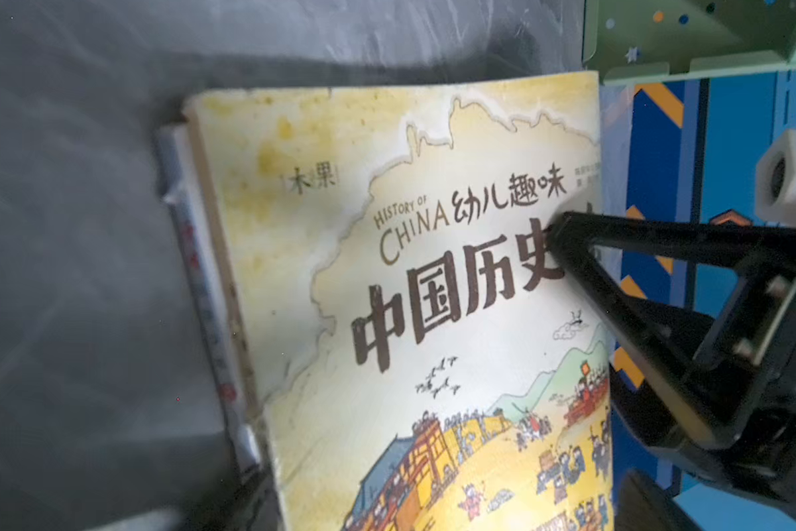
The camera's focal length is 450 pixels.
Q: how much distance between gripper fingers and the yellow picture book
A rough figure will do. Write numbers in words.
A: Forty-three millimetres.
